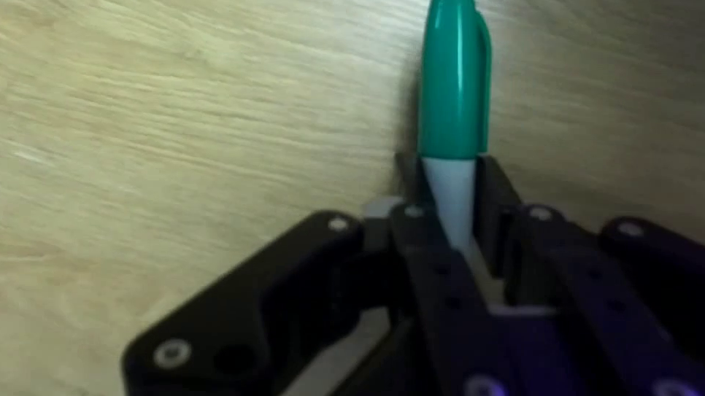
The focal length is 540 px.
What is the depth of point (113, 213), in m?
0.242
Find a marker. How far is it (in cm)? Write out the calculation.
Location: (455, 49)
Edge pixels: (419, 115), (488, 118)
Size in pixels = √((488 − 419)² + (118 − 115)²) = 69 px
Real size ≈ 2.1 cm
Depth = focal length × real size / size in pixels = 540 × 2.1 / 69 = 16.4 cm
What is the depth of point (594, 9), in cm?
20.8
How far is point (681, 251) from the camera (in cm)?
11.2
